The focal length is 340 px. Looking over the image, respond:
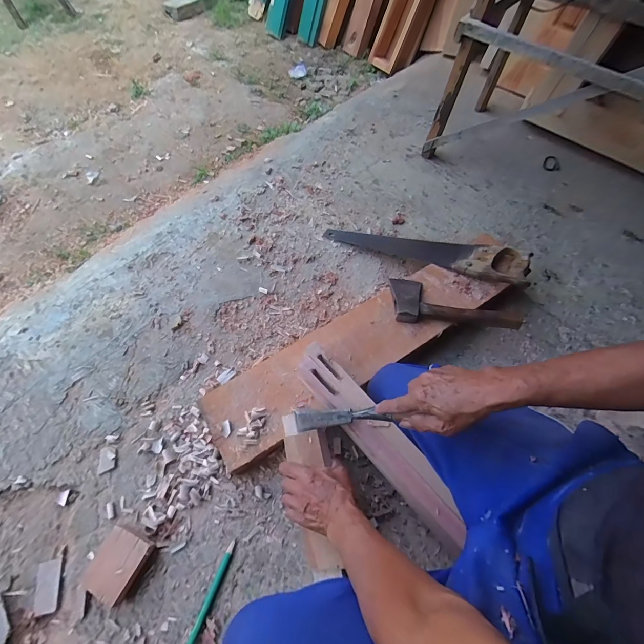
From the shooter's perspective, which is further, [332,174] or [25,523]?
[332,174]

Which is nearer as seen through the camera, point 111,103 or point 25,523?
point 25,523

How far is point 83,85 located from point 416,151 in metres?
1.541

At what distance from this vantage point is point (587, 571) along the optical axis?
32.4 centimetres

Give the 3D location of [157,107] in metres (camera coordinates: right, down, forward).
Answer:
(-0.687, -0.898, 1.375)

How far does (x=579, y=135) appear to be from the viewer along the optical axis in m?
1.215

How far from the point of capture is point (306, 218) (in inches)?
38.22

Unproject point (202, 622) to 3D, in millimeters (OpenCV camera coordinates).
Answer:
(-189, 472, 547)

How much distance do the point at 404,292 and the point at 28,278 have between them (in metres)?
1.036

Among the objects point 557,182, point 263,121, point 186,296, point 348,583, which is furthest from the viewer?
point 263,121

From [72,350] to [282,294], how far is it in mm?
479

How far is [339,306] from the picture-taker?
2.762ft

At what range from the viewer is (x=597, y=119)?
1.170 metres

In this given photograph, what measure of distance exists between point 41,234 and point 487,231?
4.468ft

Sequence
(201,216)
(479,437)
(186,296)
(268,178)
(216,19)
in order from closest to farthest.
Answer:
1. (479,437)
2. (186,296)
3. (201,216)
4. (268,178)
5. (216,19)

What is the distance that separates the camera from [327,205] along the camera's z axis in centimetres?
100.7

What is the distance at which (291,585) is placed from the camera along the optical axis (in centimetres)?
57.3

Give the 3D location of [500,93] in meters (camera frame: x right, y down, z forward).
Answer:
(0.740, -0.950, 1.382)

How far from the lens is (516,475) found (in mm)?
467

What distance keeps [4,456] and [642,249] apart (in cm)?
166.5

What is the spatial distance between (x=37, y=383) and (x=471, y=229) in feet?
3.802

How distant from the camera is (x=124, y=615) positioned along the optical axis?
0.548 metres

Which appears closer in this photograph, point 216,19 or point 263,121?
point 263,121
